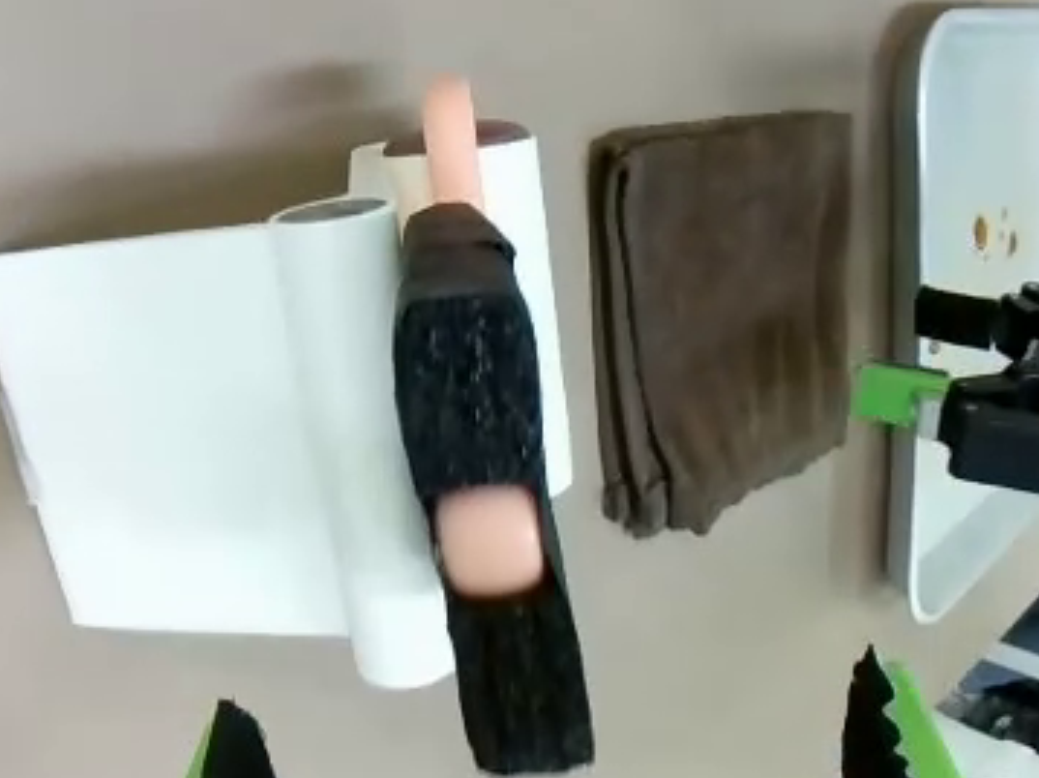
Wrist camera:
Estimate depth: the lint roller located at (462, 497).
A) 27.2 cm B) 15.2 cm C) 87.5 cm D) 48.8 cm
B
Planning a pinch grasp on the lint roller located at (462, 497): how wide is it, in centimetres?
2.0 cm
